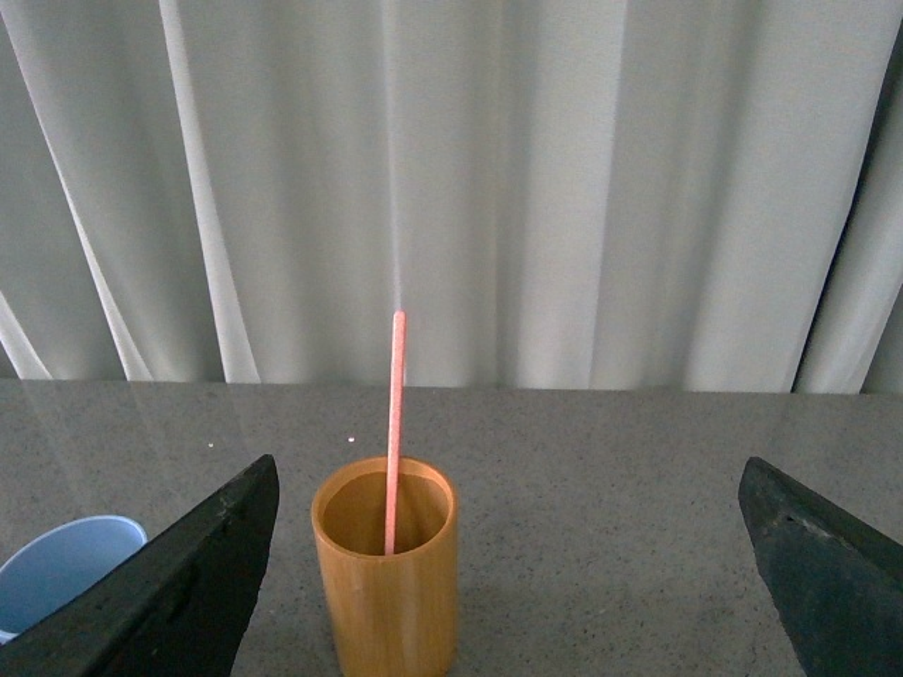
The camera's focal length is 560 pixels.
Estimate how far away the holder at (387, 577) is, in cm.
30.7
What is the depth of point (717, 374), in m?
0.63
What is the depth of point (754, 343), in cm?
60.2
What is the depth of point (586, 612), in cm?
39.3
